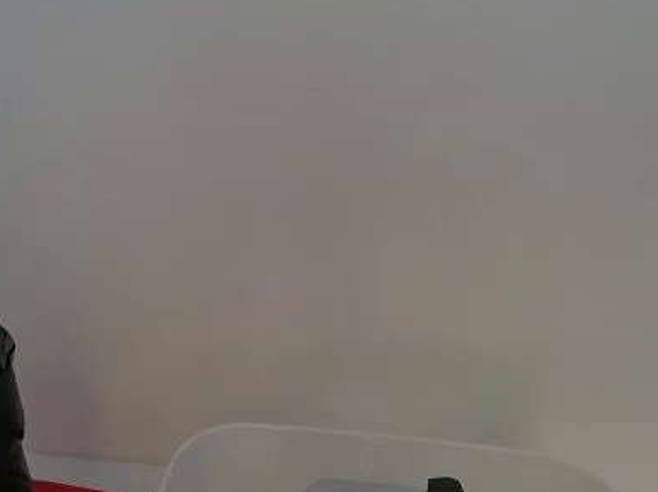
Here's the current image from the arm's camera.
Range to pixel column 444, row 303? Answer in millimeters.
357
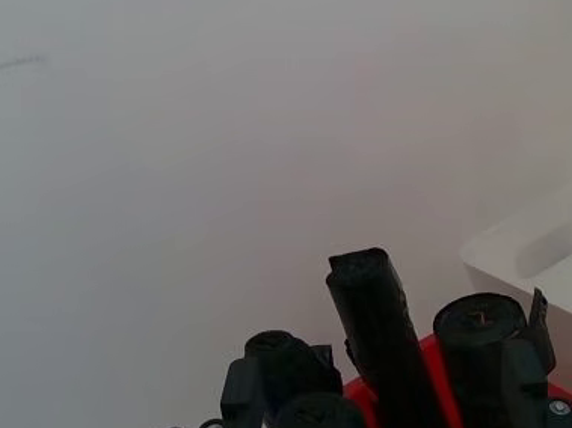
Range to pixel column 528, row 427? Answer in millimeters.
153
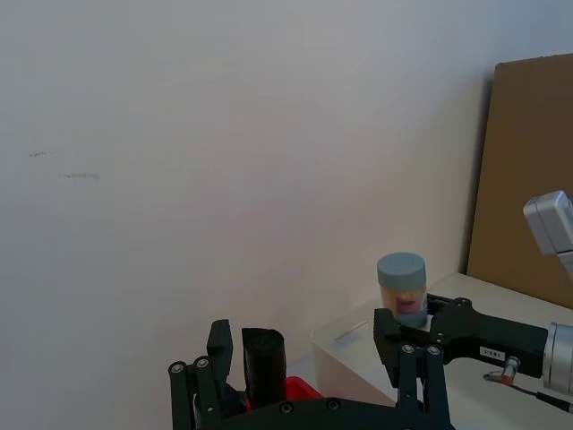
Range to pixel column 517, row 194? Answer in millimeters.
782
